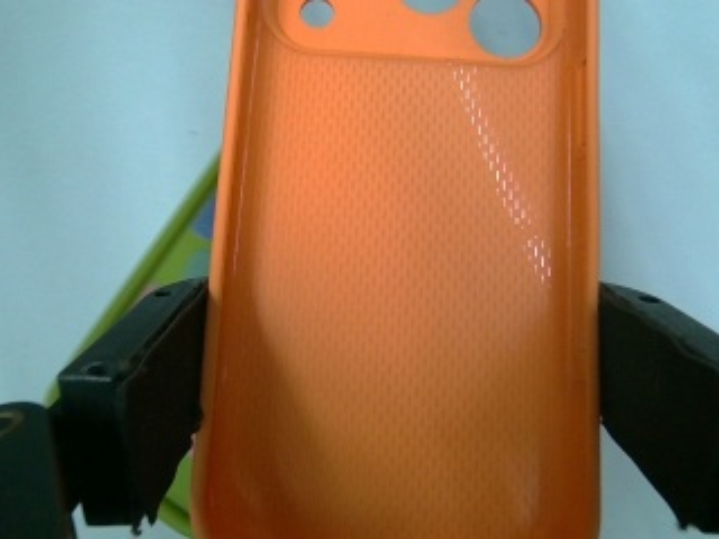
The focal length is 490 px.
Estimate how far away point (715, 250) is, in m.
0.175
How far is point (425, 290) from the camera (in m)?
0.089
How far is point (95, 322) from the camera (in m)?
0.168
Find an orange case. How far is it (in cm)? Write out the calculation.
Pixel: (398, 378)
Edges: (212, 269), (596, 269)
Apparent size = 596 - 212 = 384 px
Real size ≈ 6.7 cm
Distance from the camera = focal length × real size / apparent size = 490 × 6.7 / 384 = 8.5 cm
